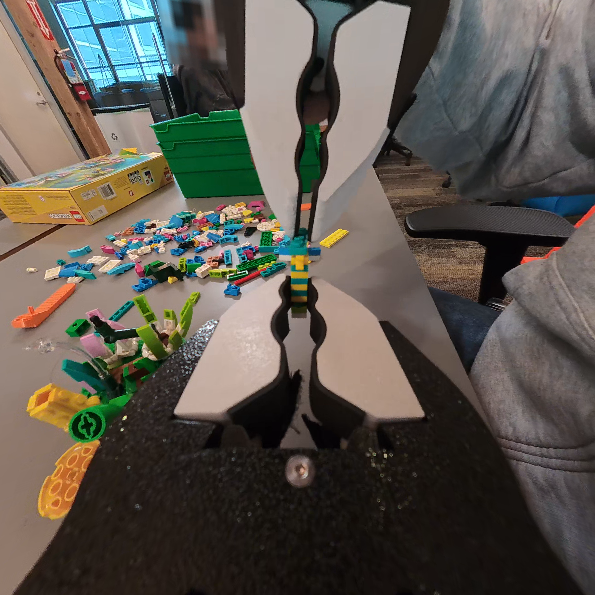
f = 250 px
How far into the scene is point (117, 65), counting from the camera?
Maybe 4.281 m.
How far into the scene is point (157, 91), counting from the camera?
Maybe 4.012 m.
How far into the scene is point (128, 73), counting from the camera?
Maybe 4.323 m.
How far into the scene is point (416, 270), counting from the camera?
Maybe 0.279 m.
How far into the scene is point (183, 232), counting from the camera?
Maybe 0.398 m.
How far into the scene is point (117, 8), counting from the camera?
Maybe 3.942 m.
